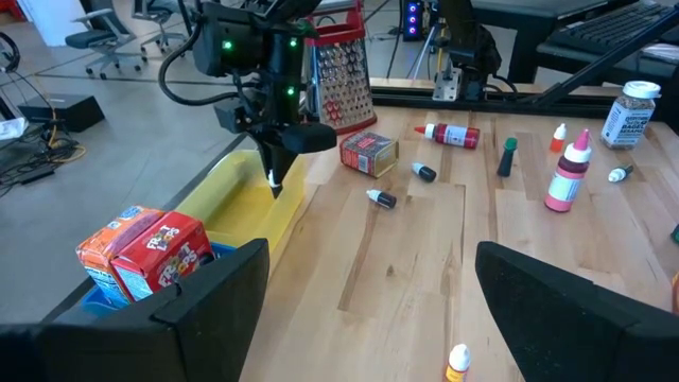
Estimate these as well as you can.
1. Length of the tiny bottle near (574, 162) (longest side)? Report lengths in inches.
close to 4.0in
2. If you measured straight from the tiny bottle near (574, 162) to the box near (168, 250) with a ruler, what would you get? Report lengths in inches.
Somewhere around 17.2in.
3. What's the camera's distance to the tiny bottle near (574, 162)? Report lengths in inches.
Depth: 15.3in.
